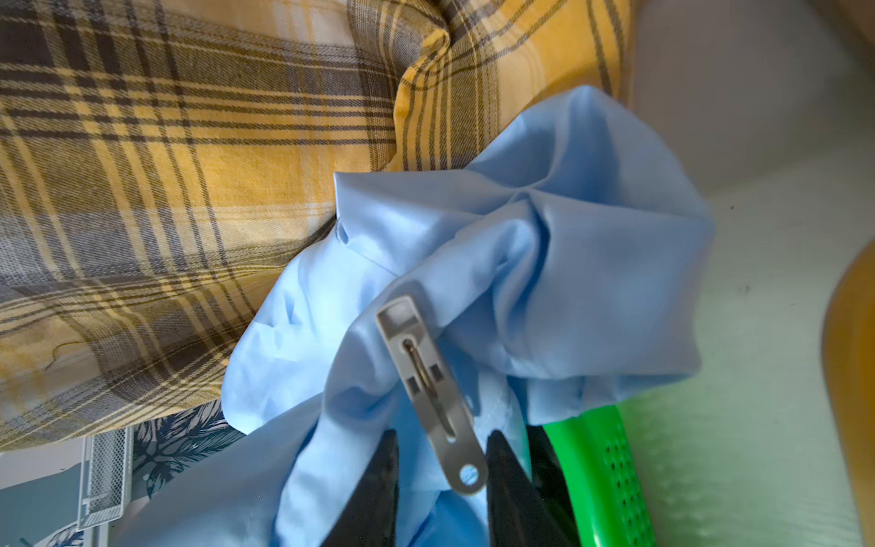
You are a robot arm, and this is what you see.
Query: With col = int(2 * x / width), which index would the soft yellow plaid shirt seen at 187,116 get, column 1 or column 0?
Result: Column 0
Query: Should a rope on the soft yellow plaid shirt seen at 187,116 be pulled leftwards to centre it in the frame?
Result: No
